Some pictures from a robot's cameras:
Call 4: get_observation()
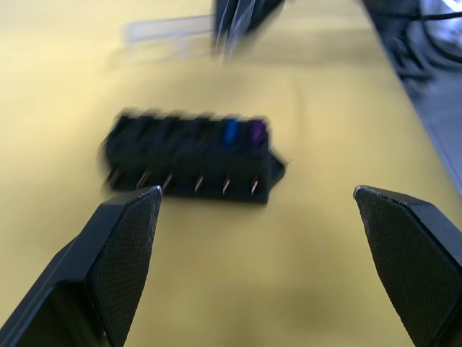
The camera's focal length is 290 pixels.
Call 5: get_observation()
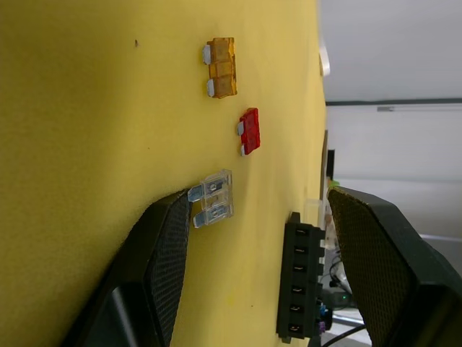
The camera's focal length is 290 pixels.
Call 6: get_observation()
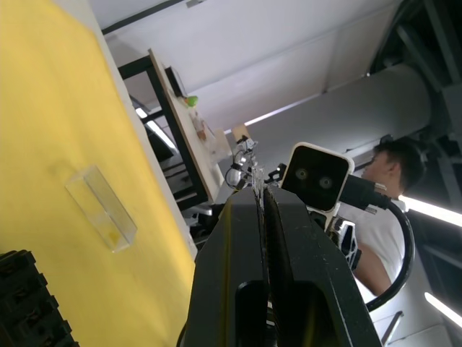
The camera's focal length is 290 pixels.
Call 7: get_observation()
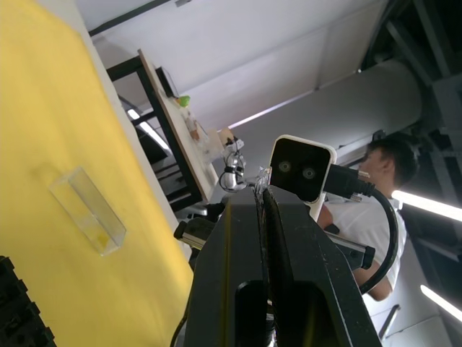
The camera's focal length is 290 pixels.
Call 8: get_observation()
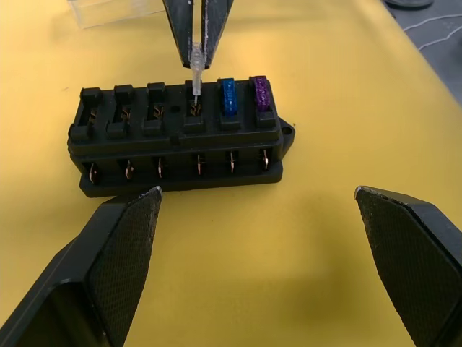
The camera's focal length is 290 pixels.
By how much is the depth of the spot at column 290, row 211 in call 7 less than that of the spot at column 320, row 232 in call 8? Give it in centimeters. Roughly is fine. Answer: 4 centimeters
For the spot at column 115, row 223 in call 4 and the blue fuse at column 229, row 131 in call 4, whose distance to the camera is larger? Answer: the blue fuse at column 229, row 131 in call 4
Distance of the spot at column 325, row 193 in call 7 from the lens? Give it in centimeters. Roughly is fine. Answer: approximately 20 centimeters
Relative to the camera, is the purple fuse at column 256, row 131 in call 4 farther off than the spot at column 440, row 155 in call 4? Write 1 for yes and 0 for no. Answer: 0
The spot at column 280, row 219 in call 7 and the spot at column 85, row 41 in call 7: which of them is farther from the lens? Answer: the spot at column 85, row 41 in call 7
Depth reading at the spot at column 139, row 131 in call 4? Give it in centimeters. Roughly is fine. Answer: approximately 16 centimeters
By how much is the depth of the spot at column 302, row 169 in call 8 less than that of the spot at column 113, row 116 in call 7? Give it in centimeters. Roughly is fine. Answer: 41 centimeters
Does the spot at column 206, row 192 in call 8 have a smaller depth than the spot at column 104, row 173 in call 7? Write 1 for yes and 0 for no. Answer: 1
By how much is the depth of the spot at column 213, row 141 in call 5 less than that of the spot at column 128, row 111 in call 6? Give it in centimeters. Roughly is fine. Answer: 48 centimeters
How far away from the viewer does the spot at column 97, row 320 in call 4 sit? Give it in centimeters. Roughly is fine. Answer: approximately 6 centimeters
